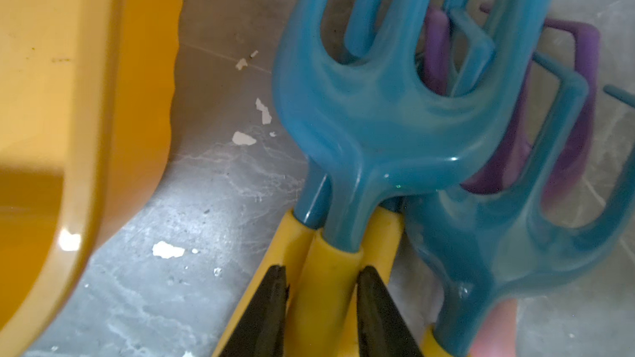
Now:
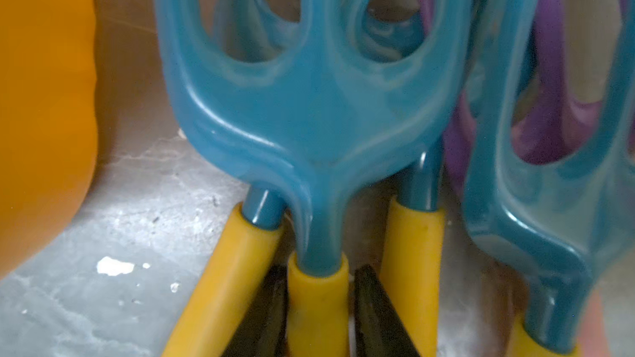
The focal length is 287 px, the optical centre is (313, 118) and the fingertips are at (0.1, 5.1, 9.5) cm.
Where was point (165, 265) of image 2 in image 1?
[211, 251]
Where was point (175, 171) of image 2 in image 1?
[226, 171]
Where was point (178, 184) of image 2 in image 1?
[228, 182]
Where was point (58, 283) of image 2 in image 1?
[118, 262]
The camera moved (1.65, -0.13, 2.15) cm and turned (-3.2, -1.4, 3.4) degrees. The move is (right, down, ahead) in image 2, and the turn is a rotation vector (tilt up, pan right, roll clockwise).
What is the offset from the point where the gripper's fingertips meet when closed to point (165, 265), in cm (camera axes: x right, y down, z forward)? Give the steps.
In image 1: (211, 251)
Lens distortion: small
Without the rotation = (211, 251) rotated by (3.2, 1.4, -3.4) degrees = (228, 236)
Disparity in x = 228 - 165 = 63 px
Pixels from centre = 228 - 313 = -85 px
Depth = (focal length * move right - pixels from centre * move ahead) / disparity = (287 * 1.65 - (-85) * 2.15) / 63 = (473.55 - (-182.75)) / 63 = 656.3 / 63 = 10.4 cm
Right of the camera ≈ -5.4 cm
Down from the camera ≈ 5.0 cm
From the fingertips = (right, down, depth) - fingertips = (-5.4, 5.0, 10.4) - (0.1, 5.1, 9.5) = (-5.5, -0.1, 0.9) cm
Would the fingertips close on that exact spot? no
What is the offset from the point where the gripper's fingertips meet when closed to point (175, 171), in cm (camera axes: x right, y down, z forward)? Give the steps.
In image 1: (226, 171)
Lens distortion: small
Without the rotation = (226, 171) rotated by (3.2, 1.4, -3.4) degrees = (237, 159)
Disparity in x = 237 - 175 = 62 px
Pixels from centre = 237 - 313 = -76 px
Depth = (focal length * move right - pixels from centre * move ahead) / disparity = (287 * 1.65 - (-76) * 2.15) / 62 = (473.55 - (-163.4)) / 62 = 636.95 / 62 = 10.3 cm
Right of the camera = (x - centre x) * depth / focal length = (175 - 313) * 10.3 / 287 = -5.0 cm
Down from the camera = (y - centre y) * depth / focal length = (171 - 118) * 10.3 / 287 = 1.9 cm
From the fingertips = (right, down, depth) - fingertips = (-5.0, 1.9, 10.3) - (0.1, 5.1, 9.5) = (-5.1, -3.2, 0.8) cm
Would the fingertips close on that exact spot? no
